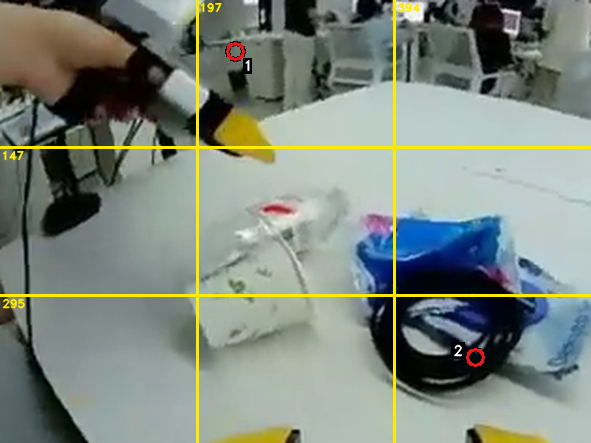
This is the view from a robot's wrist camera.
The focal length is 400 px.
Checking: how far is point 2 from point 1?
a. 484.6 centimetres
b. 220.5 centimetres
a
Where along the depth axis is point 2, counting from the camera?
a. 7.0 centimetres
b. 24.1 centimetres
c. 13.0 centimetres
b
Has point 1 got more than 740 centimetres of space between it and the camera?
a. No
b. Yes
a
